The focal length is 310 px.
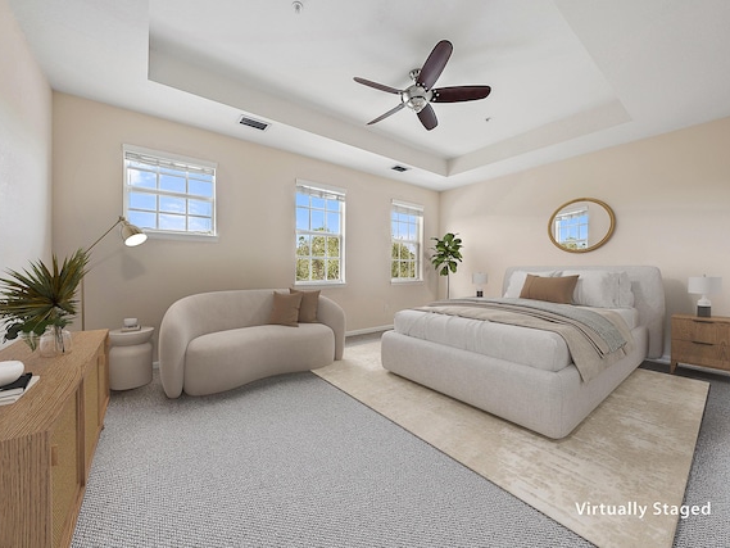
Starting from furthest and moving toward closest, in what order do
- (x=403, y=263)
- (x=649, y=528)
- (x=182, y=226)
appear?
(x=403, y=263) → (x=182, y=226) → (x=649, y=528)

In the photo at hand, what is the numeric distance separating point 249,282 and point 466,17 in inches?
134

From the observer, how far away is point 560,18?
7.76 feet

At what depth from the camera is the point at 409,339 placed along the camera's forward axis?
288 centimetres

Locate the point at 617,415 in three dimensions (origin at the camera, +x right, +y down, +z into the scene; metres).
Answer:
(1.81, 1.02, 2.29)

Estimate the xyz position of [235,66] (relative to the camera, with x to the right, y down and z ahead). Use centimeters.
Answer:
(-124, -197, 285)

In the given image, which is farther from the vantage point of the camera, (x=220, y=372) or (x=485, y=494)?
(x=220, y=372)

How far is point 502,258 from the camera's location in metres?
5.27

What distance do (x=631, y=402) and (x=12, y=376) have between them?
12.3 feet

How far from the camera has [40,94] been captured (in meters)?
2.34

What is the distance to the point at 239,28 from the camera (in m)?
2.40

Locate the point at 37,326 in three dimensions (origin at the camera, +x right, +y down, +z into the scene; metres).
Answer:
(-1.54, 0.25, 1.37)

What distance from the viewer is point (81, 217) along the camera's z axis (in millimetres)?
2812

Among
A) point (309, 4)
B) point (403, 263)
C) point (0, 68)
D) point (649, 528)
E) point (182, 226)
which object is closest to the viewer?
point (649, 528)

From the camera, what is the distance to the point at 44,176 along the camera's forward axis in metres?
2.42

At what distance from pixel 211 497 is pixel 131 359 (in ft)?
5.30

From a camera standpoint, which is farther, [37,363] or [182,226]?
[182,226]

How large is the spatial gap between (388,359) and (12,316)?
2.60m

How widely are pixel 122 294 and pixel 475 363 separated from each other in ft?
11.1

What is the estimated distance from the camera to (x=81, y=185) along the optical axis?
2804 millimetres

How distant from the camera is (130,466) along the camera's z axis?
162 centimetres

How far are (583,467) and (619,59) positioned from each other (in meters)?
2.91

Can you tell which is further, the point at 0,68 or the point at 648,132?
the point at 648,132
